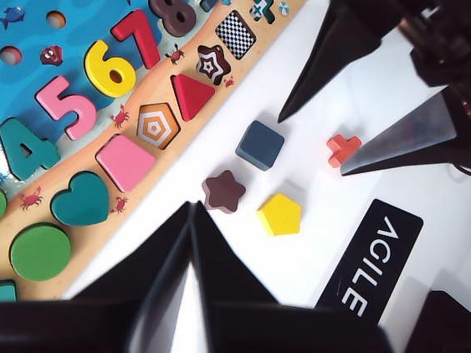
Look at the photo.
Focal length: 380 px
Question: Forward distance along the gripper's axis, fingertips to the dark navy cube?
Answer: 0.174m

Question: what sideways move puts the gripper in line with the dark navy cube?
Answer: Right by 0.038m

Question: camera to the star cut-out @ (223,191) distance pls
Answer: 0.294m

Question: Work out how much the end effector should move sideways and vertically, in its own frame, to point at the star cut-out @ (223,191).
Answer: Right by 0.009m, down by 0.078m

